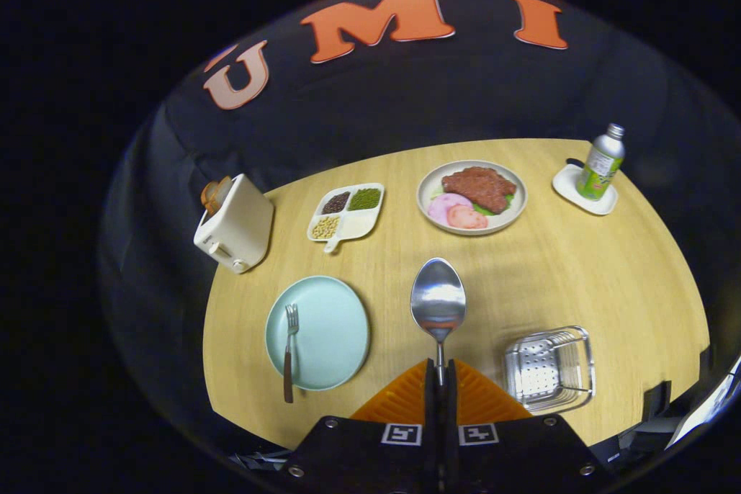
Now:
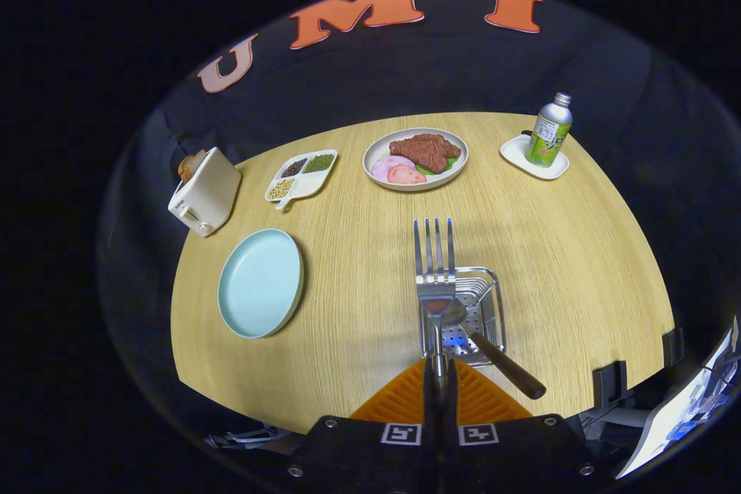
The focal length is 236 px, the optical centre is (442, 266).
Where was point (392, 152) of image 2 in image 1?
[446, 189]
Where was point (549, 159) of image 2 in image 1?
[600, 193]
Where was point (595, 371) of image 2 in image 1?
[646, 392]
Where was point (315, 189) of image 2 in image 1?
[366, 230]
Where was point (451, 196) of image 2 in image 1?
[514, 239]
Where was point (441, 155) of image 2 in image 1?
[500, 194]
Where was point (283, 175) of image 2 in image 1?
[324, 211]
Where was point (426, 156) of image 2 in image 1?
[484, 194]
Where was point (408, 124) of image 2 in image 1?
[453, 154]
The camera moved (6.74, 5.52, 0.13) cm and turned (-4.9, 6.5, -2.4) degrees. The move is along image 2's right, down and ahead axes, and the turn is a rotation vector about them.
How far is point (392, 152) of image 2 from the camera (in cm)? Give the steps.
Same point in image 1: (446, 189)
Lens distortion: too large to triangulate
Depth by eye ~ 42.4 cm
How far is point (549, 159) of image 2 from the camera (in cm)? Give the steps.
Same point in image 1: (600, 193)
Lens distortion: too large to triangulate
Depth by eye ~ 39.2 cm
